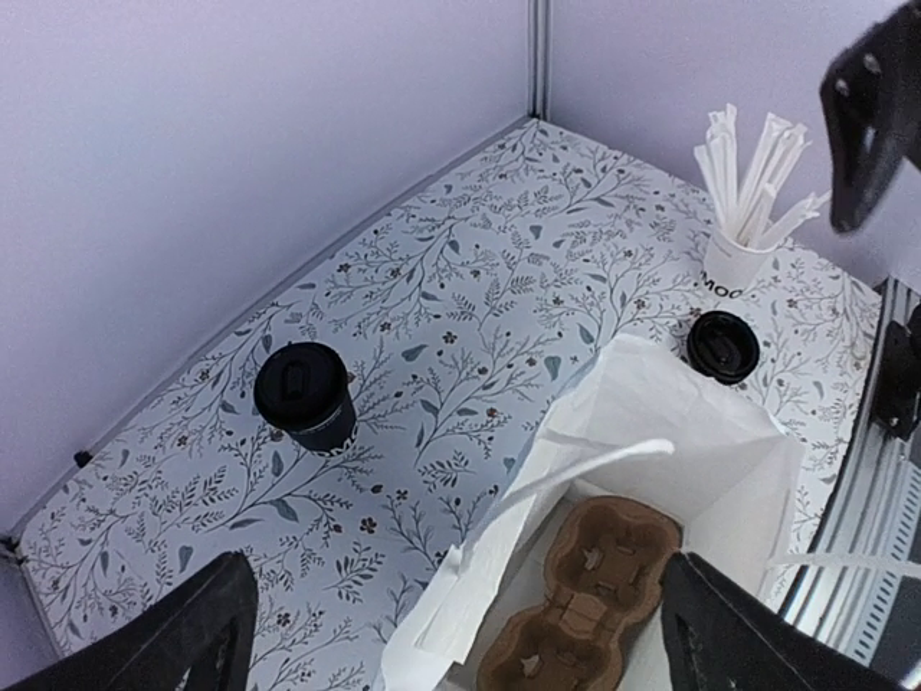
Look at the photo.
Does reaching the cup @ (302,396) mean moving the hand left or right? left
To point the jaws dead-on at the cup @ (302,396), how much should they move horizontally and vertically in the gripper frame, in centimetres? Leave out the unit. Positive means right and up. -13, -13
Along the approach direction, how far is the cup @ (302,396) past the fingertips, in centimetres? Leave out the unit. 28
